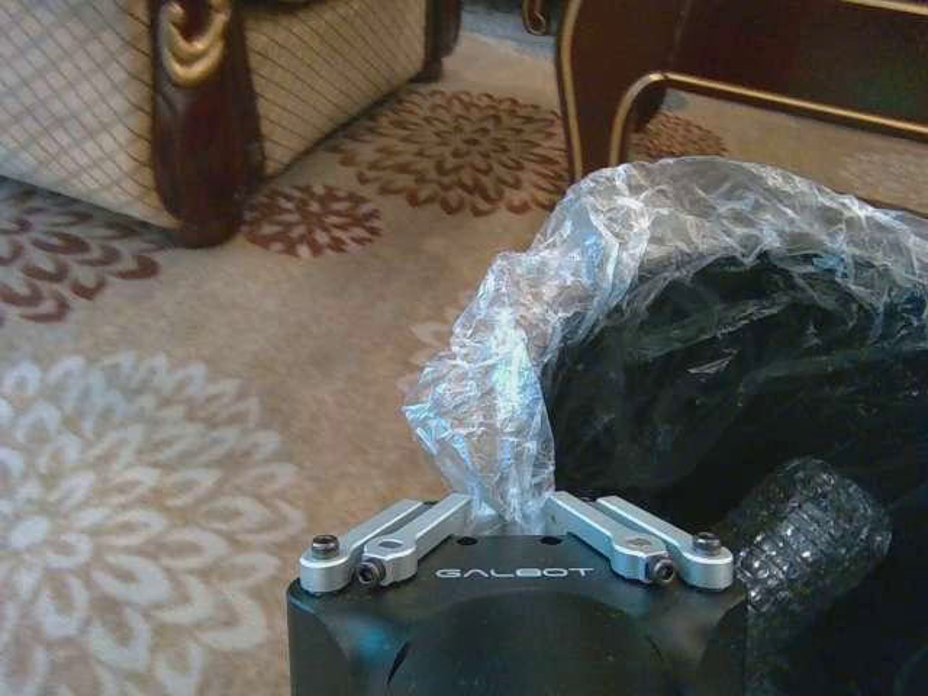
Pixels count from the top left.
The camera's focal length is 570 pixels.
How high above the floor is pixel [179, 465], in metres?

It's 0.000 m up.

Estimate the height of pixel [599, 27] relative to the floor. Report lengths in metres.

Its height is 0.348 m.

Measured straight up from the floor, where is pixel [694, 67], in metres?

It's 0.331 m up.

